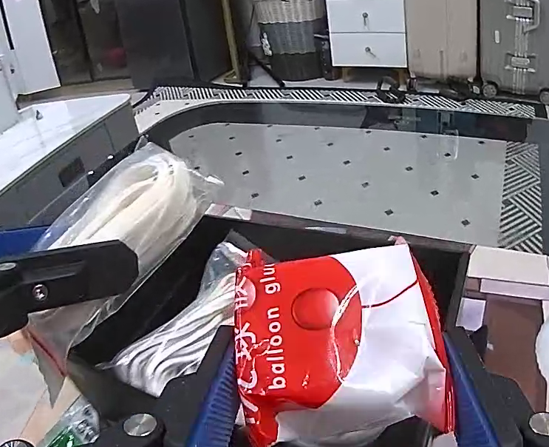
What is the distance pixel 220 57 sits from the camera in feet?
7.692

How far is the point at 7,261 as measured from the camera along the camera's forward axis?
125 mm

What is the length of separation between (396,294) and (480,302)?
19.0 cm

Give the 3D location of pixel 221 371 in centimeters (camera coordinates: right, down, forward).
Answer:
(-1.3, 3.4, 10.1)

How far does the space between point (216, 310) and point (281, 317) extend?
120 mm

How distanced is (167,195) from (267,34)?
2.146m

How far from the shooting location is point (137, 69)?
246.4 cm

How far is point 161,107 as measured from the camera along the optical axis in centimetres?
216.0

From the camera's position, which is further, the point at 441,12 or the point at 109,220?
the point at 441,12

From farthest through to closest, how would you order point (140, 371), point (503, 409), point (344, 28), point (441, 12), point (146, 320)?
point (344, 28)
point (441, 12)
point (146, 320)
point (140, 371)
point (503, 409)

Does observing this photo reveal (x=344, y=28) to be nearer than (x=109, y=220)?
No

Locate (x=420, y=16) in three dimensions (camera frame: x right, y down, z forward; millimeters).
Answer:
(568, -842, 1635)

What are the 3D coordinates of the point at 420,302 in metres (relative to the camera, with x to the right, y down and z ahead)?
(0.036, 0.020, 0.108)

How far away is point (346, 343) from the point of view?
0.104 meters

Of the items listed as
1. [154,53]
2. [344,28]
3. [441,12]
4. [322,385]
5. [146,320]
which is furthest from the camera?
[154,53]

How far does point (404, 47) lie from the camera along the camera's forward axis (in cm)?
175.5

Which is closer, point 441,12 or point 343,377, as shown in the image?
point 343,377

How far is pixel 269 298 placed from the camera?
0.379 feet

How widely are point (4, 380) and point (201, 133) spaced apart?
0.518 m

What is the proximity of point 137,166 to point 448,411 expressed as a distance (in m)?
0.149

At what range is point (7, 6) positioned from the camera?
8.879 feet

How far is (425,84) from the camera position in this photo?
5.913ft

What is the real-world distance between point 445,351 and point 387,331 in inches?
0.61
